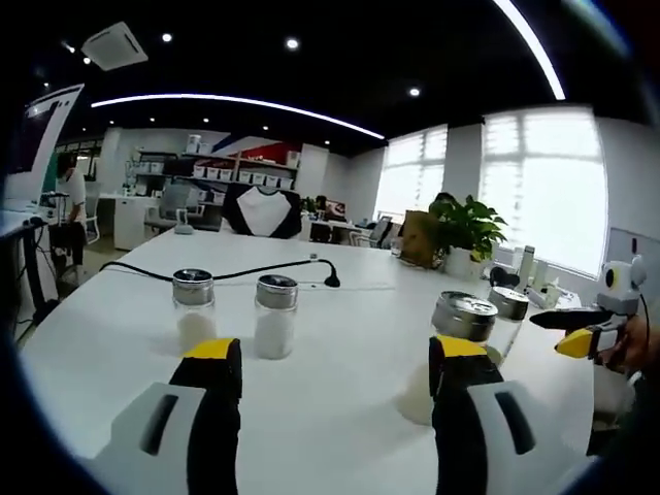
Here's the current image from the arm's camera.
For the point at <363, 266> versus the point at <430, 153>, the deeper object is the point at <430, 153>.
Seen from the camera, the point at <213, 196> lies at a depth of 418.5 centimetres.
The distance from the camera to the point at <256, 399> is 14.6 centimetres.
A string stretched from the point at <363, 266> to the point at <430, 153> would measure 315.0 centimetres.
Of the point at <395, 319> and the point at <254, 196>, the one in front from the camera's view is the point at <395, 319>.
